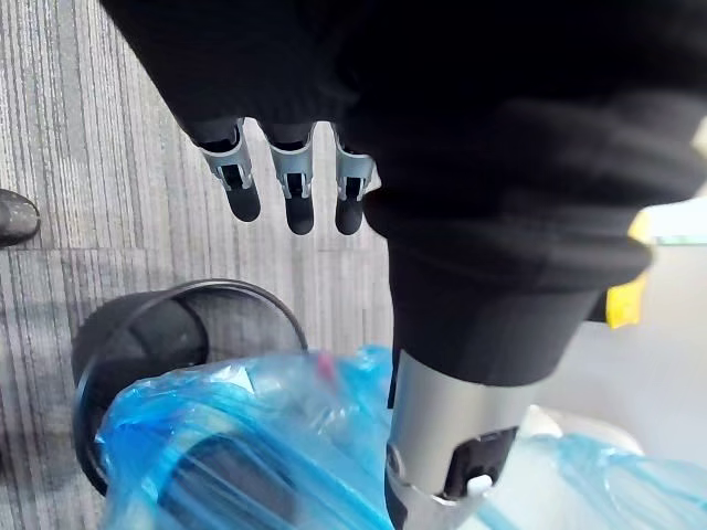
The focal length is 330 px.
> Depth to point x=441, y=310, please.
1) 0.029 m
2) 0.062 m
2
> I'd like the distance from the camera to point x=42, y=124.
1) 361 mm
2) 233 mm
1
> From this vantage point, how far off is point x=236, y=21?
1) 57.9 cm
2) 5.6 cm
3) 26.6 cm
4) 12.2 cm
2
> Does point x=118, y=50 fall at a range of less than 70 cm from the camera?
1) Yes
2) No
1
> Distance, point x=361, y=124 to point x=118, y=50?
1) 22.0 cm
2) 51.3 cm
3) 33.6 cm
2
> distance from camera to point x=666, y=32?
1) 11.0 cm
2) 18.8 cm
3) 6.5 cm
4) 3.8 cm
4
